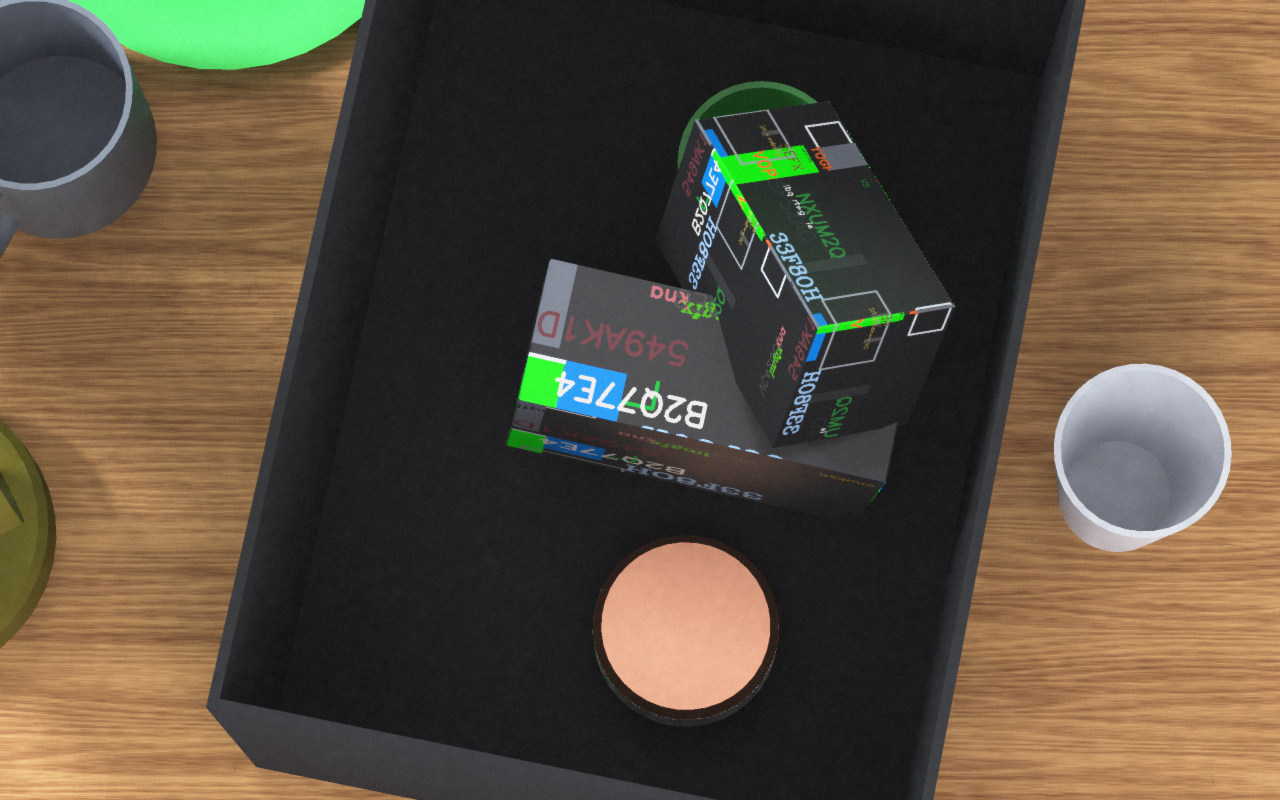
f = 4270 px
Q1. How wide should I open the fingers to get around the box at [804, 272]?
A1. That'd be about 0.1 metres.

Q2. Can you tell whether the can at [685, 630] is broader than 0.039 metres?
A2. Yes.

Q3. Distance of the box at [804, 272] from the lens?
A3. About 1.8 metres from the camera.

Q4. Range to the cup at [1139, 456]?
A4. 2.0 metres or so.

